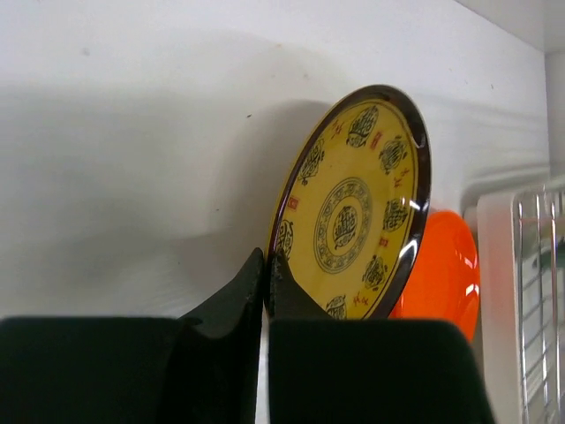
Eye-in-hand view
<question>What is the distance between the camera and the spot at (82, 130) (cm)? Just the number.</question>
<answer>13.5</answer>
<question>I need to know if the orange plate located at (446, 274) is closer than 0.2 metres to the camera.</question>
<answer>No.</answer>
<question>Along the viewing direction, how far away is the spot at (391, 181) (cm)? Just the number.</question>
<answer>19.6</answer>
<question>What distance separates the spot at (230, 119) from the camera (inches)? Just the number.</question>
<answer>7.1</answer>
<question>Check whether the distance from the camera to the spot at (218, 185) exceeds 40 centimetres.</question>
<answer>No.</answer>
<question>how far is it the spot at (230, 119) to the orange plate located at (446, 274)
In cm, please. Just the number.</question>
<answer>25.6</answer>
